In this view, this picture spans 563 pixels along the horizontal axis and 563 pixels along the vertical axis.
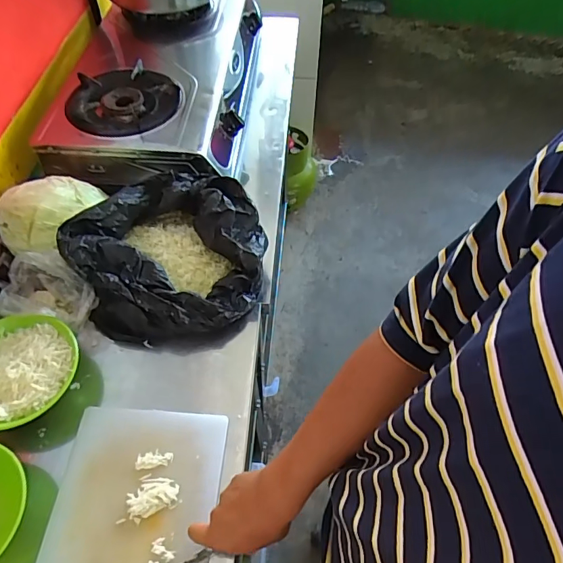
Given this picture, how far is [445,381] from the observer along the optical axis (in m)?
0.28

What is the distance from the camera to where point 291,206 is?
1870 millimetres

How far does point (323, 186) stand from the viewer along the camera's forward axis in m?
2.01

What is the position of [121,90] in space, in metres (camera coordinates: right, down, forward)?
(-0.309, -0.366, 0.897)

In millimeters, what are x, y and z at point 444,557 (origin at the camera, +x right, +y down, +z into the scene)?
(99, 168, 261)

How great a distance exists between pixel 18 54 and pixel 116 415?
712 mm

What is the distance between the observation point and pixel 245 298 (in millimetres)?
744

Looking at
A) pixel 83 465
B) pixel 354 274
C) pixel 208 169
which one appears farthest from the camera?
pixel 354 274

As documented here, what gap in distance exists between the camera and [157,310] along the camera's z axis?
66.6cm

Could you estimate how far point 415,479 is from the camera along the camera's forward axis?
0.990 ft

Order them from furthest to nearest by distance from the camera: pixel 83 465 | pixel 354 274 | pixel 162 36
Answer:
pixel 354 274
pixel 162 36
pixel 83 465

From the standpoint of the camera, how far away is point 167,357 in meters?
0.70

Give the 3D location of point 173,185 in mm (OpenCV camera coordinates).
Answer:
(-178, -156, 756)

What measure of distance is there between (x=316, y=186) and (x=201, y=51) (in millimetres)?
982

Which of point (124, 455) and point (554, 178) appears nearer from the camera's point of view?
point (554, 178)

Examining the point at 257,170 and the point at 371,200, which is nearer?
the point at 257,170

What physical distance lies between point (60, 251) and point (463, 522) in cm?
62.9

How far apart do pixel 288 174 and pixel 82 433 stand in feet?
4.40

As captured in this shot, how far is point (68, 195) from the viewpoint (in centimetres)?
74.2

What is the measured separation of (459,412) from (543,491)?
0.222 ft

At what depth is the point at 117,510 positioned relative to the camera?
55.6cm

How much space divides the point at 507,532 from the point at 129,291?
0.57m
